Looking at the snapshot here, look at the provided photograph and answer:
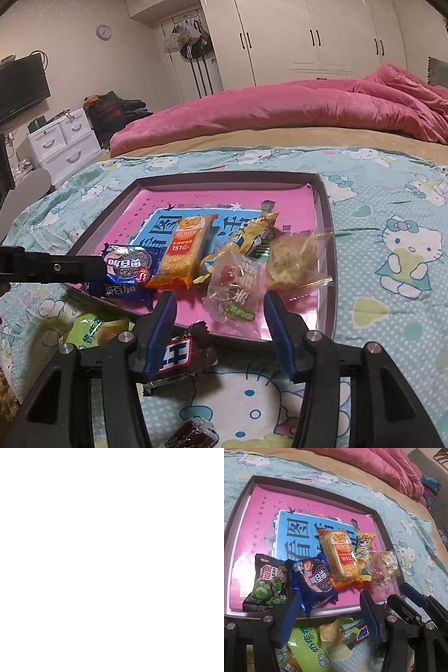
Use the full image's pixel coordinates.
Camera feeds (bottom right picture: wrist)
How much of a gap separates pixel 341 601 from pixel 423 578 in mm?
317

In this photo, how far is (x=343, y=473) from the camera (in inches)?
15.93

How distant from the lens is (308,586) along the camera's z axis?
135 mm

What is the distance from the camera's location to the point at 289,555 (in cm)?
17.9

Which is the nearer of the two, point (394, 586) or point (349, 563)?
point (349, 563)

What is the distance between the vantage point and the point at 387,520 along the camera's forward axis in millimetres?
384

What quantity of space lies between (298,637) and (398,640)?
11.3 centimetres

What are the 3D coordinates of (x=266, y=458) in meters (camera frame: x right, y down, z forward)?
(-0.191, -0.283, 0.251)

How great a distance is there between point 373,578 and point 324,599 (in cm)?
9.2

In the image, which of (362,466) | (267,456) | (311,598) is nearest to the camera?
(311,598)

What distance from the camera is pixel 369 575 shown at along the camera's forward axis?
204mm

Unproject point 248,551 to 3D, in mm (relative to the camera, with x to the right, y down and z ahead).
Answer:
(-114, -10, 148)

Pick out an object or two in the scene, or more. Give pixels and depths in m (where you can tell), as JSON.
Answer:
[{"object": "yellow packet", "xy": [363, 546], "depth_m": 0.233}, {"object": "orange rice-cracker packet", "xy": [341, 557], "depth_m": 0.191}, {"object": "green-pea packet", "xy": [267, 583], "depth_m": 0.120}, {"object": "light-green packet", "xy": [310, 654], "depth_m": 0.118}, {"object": "clear-wrapped sweet", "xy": [384, 565]}, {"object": "blue cookie packet", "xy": [315, 579], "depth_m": 0.149}]

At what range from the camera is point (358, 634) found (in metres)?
0.154

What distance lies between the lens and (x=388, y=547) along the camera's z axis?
0.291m

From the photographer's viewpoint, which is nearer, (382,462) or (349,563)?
(349,563)

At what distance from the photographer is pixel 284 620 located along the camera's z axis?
72 millimetres
